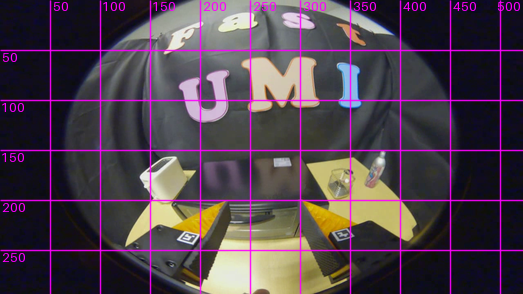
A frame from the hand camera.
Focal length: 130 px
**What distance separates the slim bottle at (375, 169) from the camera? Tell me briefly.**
Looks like 40.6 cm.

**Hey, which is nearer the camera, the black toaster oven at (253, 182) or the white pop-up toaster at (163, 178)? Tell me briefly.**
The nearer one is the black toaster oven.

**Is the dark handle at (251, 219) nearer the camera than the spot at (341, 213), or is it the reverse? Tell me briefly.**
The dark handle at (251, 219) is nearer.

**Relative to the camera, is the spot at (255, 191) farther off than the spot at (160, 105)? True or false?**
False.

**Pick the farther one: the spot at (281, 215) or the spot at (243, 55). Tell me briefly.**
The spot at (243, 55) is farther.

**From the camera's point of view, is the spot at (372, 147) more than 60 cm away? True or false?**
True.

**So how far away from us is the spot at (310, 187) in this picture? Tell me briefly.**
Estimated at 26.2 cm.

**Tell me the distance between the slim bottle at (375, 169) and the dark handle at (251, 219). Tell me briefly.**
That's roughly 52.3 cm.

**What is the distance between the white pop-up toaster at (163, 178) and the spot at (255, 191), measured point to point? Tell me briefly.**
approx 43.0 cm

